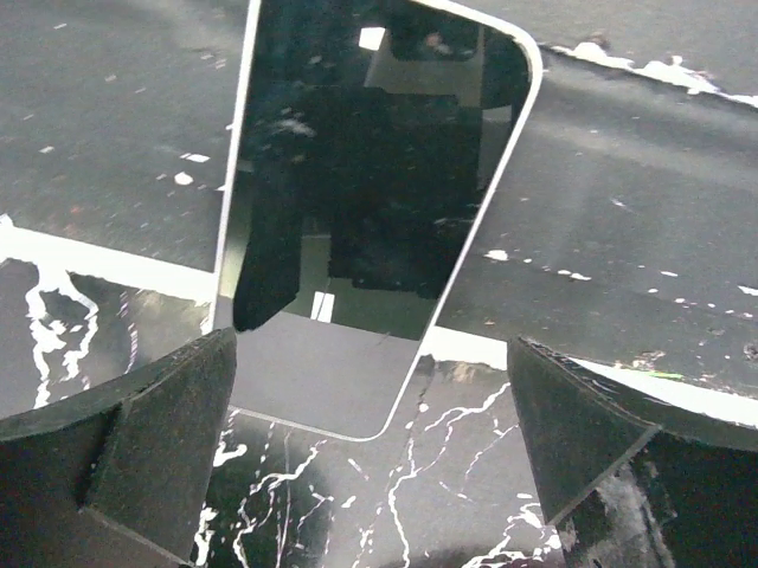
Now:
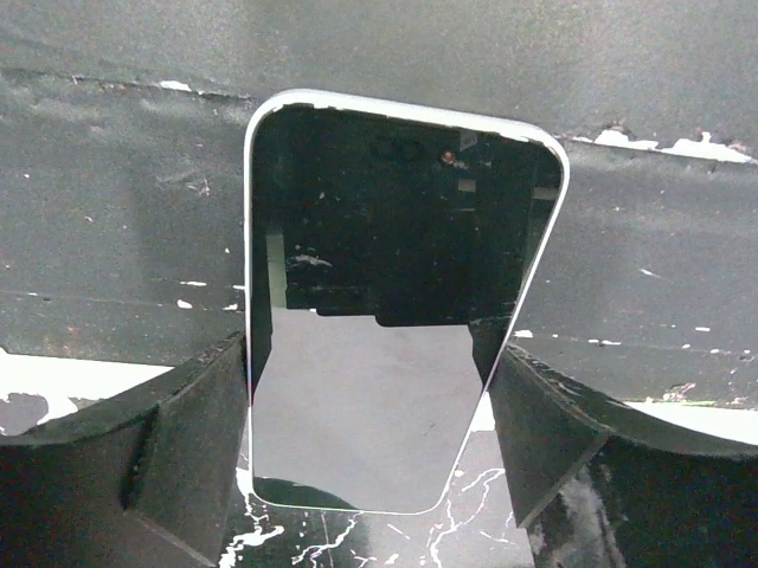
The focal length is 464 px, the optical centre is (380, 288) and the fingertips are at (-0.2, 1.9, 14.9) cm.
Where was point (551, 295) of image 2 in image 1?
[525, 215]
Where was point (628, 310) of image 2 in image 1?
[598, 242]
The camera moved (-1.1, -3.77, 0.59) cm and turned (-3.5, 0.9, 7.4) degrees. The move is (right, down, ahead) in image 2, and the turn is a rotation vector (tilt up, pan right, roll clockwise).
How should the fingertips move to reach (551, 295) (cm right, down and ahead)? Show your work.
Match in image 1: (525, 215)
Lens distortion: small
Without the rotation = (525, 215) rotated by (3.5, -0.9, -7.4) degrees = (506, 168)
Shift in y = 168 - 295 = -127 px
Pixels from centre = 168 - 288 = -120 px
Depth = (focal length * move down - pixels from centre * move ahead) / shift = (464 * (-3.77) - (-120) * 0.59) / (-127) = (-1749.28 - (-70.8)) / (-127) = -1678.48 / (-127) = 13.2 cm
Right of the camera = (x - centre x) * depth / focal length = (551 - 380) * 13.2 / 464 = 4.9 cm
Down from the camera = (y - centre y) * depth / focal length = (295 - 288) * 13.2 / 464 = 0.2 cm
Offset = (right, down, depth) - fingertips = (4.9, 0.2, 13.2) - (-0.2, 1.9, 14.9) = (5.1, -1.7, -1.7) cm
If I closed now, would that point be between the fingertips? no
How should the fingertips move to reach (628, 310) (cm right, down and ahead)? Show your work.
Match in image 1: (598, 242)
Lens distortion: small
Without the rotation = (598, 242) rotated by (3.5, -0.9, -7.4) degrees = (582, 186)
Shift in y = 186 - 310 = -124 px
Pixels from centre = 186 - 288 = -102 px
Depth = (focal length * move down - pixels from centre * move ahead) / shift = (464 * (-3.77) - (-102) * 0.59) / (-124) = (-1749.28 - (-60.18)) / (-124) = -1689.1 / (-124) = 13.6 cm
Right of the camera = (x - centre x) * depth / focal length = (628 - 380) * 13.6 / 464 = 7.3 cm
Down from the camera = (y - centre y) * depth / focal length = (310 - 288) * 13.6 / 464 = 0.6 cm
Offset = (right, down, depth) - fingertips = (7.3, 0.6, 13.6) - (-0.2, 1.9, 14.9) = (7.5, -1.3, -1.3) cm
If I closed now, would that point be between the fingertips? no
